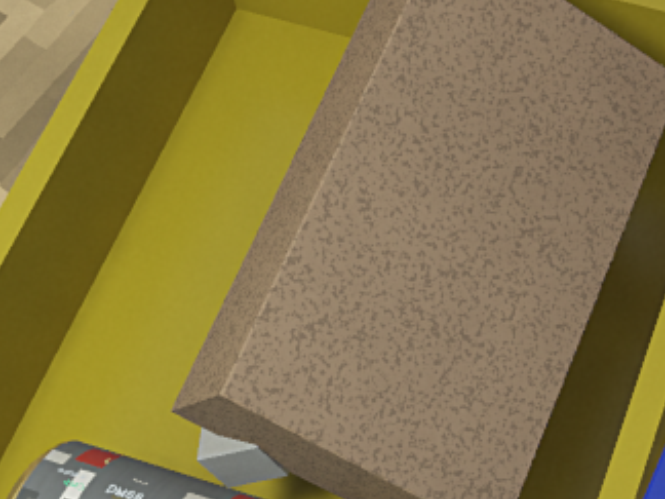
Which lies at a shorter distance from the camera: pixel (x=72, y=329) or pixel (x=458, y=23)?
pixel (x=458, y=23)
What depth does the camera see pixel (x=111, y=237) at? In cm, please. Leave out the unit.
68.6
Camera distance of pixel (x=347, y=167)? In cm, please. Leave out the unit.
53.3
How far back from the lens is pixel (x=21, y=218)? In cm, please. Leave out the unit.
61.4
